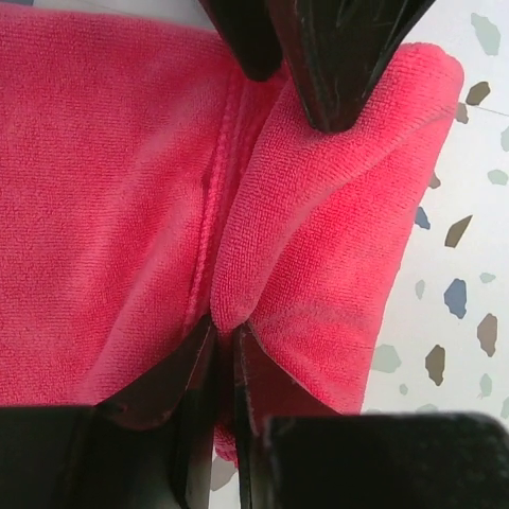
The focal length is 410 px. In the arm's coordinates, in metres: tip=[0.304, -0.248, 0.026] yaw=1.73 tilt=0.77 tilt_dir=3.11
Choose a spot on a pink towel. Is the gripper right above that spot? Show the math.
Pink towel: pixel (108, 188)
Going straight down, the gripper lands at: (221, 319)
Error right in the picture ≈ -0.040 m
Error up in the picture ≈ 0.049 m
Picture right, in the arm's axes = (cos(yaw), sin(yaw)) = (cos(1.73), sin(1.73)) = (-0.159, 0.987)
Picture up, in the arm's axes = (-sin(yaw), cos(yaw)) = (-0.987, -0.159)
Move = error right × picture right + error up × picture up = -0.040 × (-0.159, 0.987) + 0.049 × (-0.987, -0.159) = (-0.042, -0.047) m
New position = tip + move = (0.304, -0.248) + (-0.042, -0.047) = (0.262, -0.295) m
Length of the move = √((-0.042)² + (-0.047)²) = 0.063 m
Lined up (within 0.02 m)? 0.063 ≥ 0.02, so no
